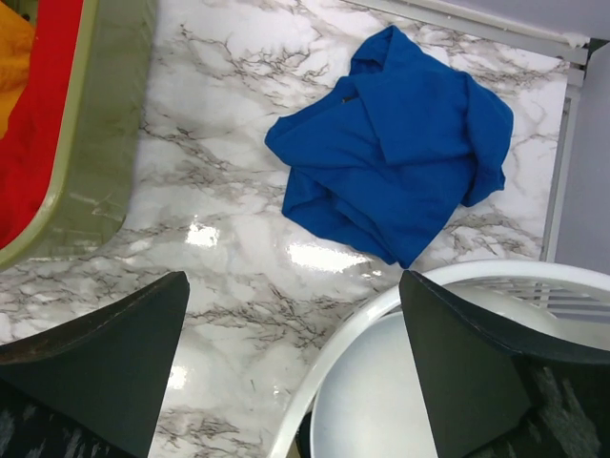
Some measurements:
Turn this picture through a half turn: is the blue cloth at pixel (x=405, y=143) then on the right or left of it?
left

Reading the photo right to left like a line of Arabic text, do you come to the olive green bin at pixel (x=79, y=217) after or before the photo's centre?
after

